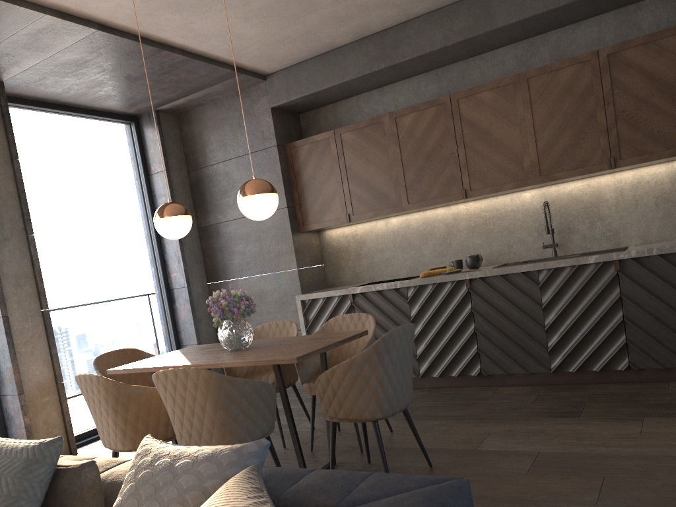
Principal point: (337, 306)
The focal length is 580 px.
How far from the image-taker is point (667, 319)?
406cm

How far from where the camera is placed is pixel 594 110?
4.29m

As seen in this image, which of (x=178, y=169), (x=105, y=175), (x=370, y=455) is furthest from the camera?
(x=178, y=169)

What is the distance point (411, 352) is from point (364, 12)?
2.88 meters

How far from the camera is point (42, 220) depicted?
16.5 feet

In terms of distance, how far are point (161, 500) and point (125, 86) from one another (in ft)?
14.6

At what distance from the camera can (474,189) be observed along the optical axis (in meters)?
4.83

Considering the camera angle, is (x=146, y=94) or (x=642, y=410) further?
(x=146, y=94)

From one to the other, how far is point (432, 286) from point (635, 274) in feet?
4.99

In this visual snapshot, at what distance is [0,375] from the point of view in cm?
449

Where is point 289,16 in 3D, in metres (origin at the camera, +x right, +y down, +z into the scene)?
(-0.36, -2.16, 4.33)

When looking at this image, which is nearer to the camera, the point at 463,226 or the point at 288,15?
the point at 288,15

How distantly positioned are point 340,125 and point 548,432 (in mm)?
3605

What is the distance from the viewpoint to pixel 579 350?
4.39 m

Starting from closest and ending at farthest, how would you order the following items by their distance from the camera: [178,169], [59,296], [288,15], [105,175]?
[288,15]
[59,296]
[105,175]
[178,169]

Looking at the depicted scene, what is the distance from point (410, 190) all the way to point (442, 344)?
138 cm

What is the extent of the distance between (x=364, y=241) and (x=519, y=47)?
2.18 m

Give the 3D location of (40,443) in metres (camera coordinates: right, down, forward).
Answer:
(-0.99, 0.45, 1.94)

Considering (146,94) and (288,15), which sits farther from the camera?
(146,94)

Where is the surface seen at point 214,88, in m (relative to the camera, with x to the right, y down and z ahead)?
(-1.16, -2.06, 5.50)

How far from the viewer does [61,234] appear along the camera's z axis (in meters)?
5.16

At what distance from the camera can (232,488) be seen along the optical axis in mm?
1448

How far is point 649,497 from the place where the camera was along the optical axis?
2489 mm
